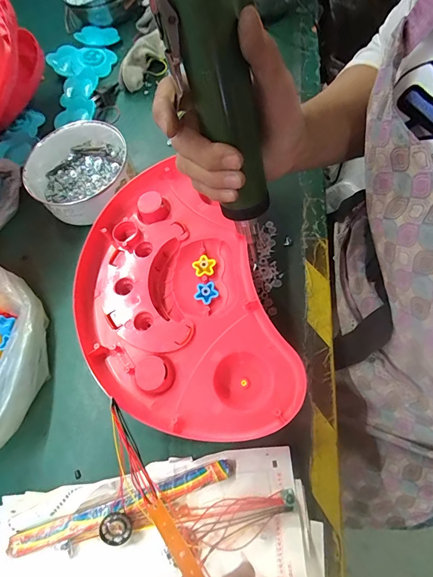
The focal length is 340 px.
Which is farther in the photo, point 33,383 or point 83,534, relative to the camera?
point 33,383

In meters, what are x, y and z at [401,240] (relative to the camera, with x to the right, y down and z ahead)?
(0.128, -0.033, 0.237)

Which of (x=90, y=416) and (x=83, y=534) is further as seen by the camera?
(x=90, y=416)

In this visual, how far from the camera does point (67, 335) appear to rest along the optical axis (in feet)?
1.368

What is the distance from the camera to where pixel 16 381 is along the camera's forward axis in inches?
14.05

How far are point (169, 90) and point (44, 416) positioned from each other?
0.349 meters

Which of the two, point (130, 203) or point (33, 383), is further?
point (130, 203)

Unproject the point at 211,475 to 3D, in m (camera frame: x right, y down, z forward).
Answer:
(-0.005, 0.173, 0.317)

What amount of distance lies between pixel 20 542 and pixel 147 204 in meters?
0.361

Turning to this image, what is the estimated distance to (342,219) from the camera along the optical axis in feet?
1.413

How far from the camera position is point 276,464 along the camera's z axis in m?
0.313

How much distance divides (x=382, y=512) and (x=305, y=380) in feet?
0.649

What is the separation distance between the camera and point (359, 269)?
1.155 feet

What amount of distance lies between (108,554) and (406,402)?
0.994 feet

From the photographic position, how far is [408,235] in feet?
0.755

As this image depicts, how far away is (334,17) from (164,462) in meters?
1.026

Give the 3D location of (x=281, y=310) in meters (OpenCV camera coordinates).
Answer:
(0.073, 0.025, 0.388)

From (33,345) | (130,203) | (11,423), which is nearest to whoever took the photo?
(11,423)

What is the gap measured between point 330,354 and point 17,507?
0.341 metres

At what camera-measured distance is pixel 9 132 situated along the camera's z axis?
0.543m

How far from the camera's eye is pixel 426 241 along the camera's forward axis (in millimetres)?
217

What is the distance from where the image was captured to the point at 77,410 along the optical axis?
0.379 metres

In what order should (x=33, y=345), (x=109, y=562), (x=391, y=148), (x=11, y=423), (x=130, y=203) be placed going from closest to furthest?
(x=391, y=148) → (x=109, y=562) → (x=11, y=423) → (x=33, y=345) → (x=130, y=203)
